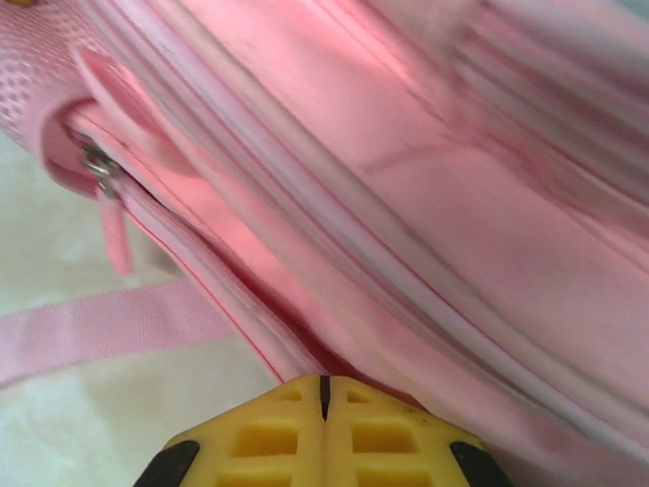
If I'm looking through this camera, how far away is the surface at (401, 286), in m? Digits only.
0.066
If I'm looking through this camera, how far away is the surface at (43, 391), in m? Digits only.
0.134
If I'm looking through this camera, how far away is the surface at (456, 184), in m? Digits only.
0.065
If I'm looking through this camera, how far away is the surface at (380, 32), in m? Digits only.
0.067
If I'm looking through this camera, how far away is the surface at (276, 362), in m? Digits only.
0.102
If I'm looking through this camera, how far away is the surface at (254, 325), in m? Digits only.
0.102
